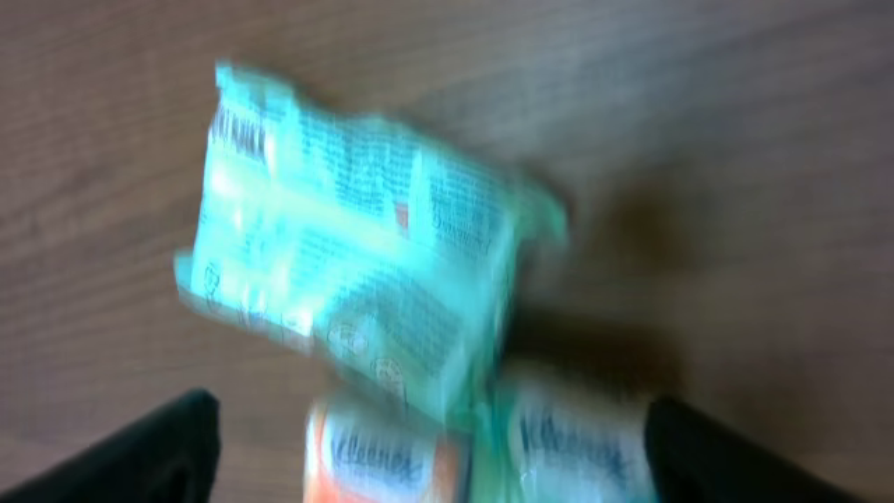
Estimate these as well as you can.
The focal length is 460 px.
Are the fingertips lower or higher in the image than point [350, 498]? In the image, the fingertips appear higher than point [350, 498].
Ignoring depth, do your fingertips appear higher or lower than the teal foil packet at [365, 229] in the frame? In the frame, the fingertips appear lower than the teal foil packet at [365, 229].
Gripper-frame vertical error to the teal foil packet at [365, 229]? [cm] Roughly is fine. You'd move 2 centimeters up.
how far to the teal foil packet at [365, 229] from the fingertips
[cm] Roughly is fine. Around 6 centimeters, I'd say.
